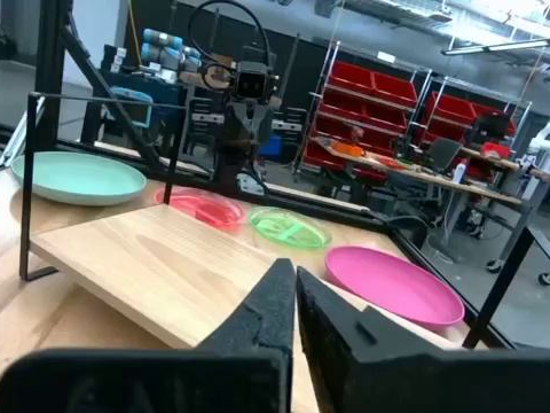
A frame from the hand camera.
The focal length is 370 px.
**Question:** How far is the surface at <270, 83> from where the picture was taken, in feet?
**Answer:** 1.9 ft

**Question:** From this vantage point, how far off is the surface at <532, 68>, in feet?
**Answer:** 14.1 ft

**Question:** In this picture, how far from the camera is the surface at <352, 182>, in feet?
**Answer:** 9.3 ft

